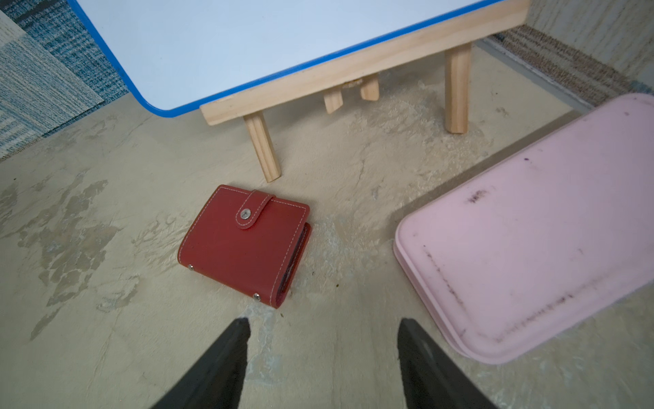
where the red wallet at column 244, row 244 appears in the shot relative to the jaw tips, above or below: Above.
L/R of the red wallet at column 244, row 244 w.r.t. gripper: Left.
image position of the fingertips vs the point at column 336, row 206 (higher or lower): Lower.
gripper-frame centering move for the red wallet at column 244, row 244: 6.9 cm left / 2.9 cm down.
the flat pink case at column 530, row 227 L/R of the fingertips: Right.
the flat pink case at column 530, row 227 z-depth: 14.0 cm.
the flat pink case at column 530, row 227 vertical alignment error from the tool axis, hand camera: 1.3 cm up.
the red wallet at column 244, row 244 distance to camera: 19.5 cm.
